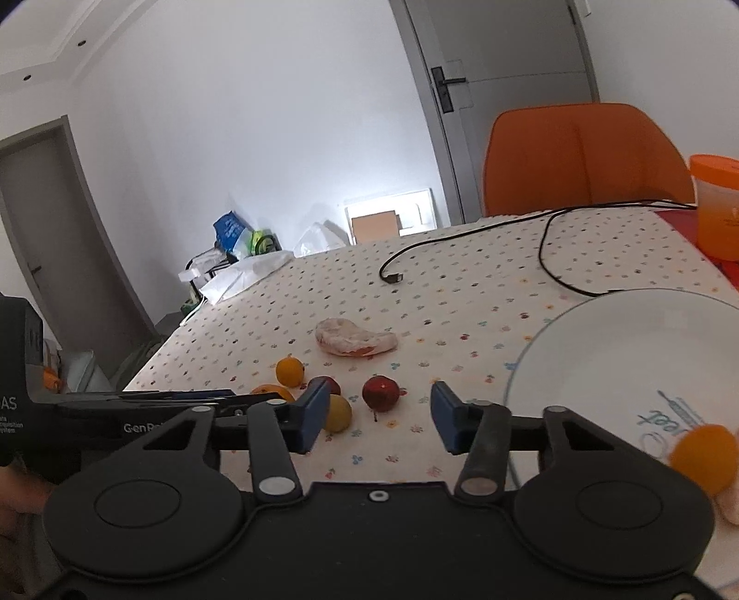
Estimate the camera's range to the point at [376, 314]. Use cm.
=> About 35.3 cm
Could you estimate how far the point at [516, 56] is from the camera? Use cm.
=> About 113.2 cm
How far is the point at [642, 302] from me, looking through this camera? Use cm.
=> About 18.3 cm
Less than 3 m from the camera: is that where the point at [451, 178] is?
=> Yes
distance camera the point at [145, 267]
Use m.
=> About 2.211 m
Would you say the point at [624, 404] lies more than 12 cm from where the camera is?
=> Yes
